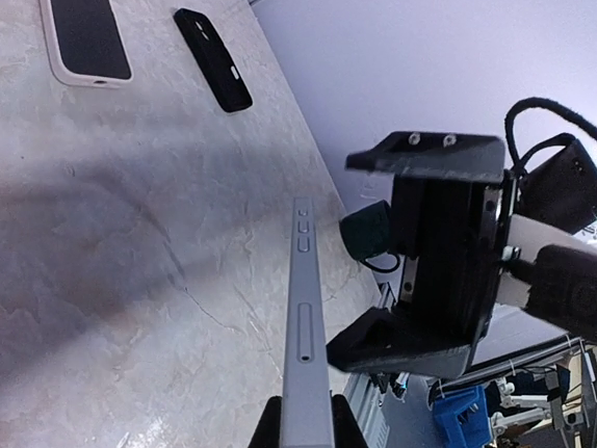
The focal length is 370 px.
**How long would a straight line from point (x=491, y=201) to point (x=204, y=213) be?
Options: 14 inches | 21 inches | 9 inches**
9 inches

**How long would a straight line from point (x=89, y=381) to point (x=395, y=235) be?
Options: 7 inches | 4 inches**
7 inches

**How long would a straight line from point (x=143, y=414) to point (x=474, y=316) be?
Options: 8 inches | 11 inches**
8 inches

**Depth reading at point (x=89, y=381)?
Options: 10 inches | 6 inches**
6 inches

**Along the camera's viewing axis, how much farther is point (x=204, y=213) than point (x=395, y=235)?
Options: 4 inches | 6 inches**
4 inches

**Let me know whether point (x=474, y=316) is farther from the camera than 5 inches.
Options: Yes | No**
Yes

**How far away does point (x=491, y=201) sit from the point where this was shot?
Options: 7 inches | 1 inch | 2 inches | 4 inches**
7 inches

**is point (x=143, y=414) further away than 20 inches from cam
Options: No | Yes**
No

